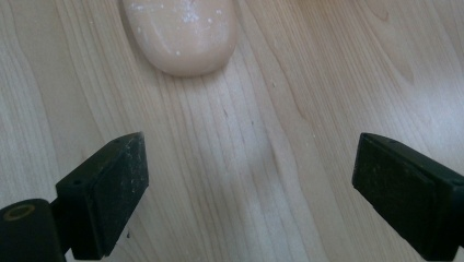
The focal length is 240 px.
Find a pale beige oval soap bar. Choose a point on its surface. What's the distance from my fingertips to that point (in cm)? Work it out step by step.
Where the fingertips would meet: at (250, 144), depth ≈ 11.2 cm
Pale beige oval soap bar: at (184, 30), depth ≈ 12.4 cm
Ahead = object depth - fingertip depth = 12.4 - 11.2 = 1.2 cm
Right of the fingertips ≈ -3.3 cm
Down from the fingertips ≈ -5.9 cm
Straight-line distance = √(ahead² + right² + down²) = √(1.2² + (-3.3)² + (-5.9)²) = 6.9 cm
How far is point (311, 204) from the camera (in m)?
0.144
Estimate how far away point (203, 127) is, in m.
0.139
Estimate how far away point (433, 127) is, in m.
0.170
